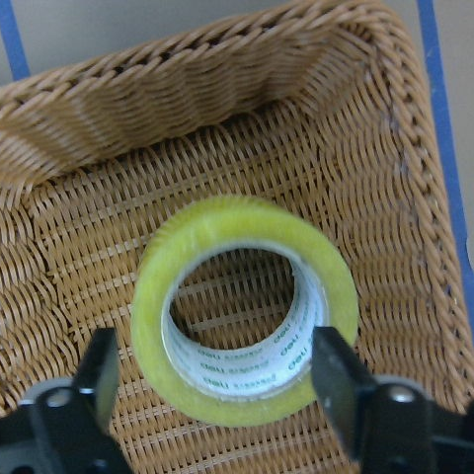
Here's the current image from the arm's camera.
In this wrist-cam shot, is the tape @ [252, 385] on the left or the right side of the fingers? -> The answer is right.
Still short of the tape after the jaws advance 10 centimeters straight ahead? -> No.
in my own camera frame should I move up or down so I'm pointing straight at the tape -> Camera frame says down.
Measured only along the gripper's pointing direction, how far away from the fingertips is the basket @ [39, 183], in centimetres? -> Approx. 11.9 centimeters.
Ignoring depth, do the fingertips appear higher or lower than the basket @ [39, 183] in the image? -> In the image, the fingertips appear lower than the basket @ [39, 183].
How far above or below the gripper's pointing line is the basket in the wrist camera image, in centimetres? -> Estimate: 4.5 centimeters up.
